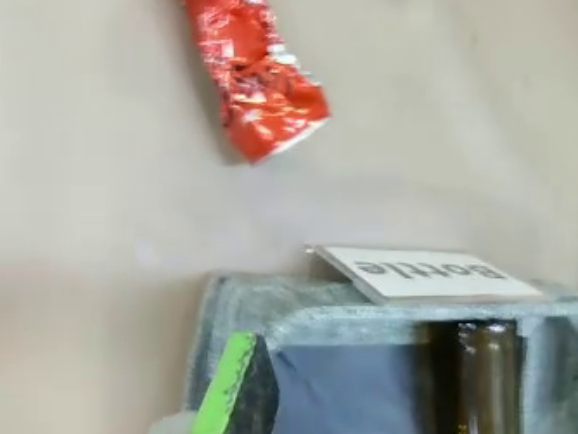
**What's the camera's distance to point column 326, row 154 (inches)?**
roughly 14.3 in

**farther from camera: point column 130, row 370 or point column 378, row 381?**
point column 378, row 381

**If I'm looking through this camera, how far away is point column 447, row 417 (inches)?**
roughly 14.9 in

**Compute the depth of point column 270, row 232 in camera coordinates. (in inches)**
roughly 13.7 in

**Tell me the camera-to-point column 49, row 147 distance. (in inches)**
roughly 11.6 in

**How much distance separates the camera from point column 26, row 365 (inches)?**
roughly 11.4 in

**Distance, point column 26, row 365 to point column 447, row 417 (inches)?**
roughly 9.9 in

